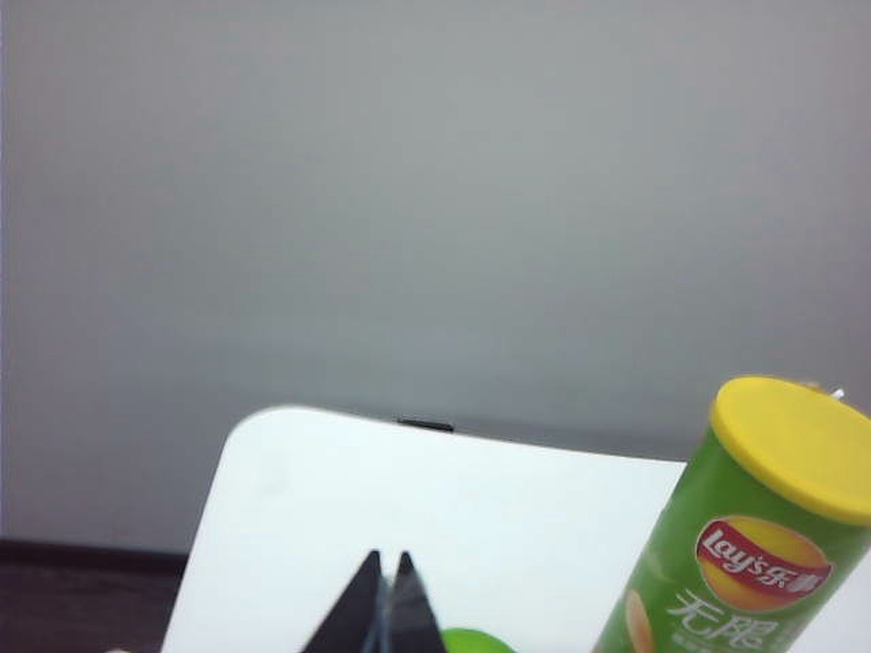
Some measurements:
Q1. How far is the can from me, looking through this camera?
Options: 215 mm | 672 mm | 1189 mm | 380 mm
A1. 215 mm

Q2. How far do I shift left or right to line up with the yellow lid?
Options: left by 133 mm | right by 133 mm
A2. right by 133 mm

Q3. how far left or right do the fingers have to go to be in line with the can
Options: right by 118 mm | left by 118 mm
A3. right by 118 mm

Q4. gripper pushed 80 mm where it points... still short of the yellow lid?
Options: Yes | No
A4. Yes

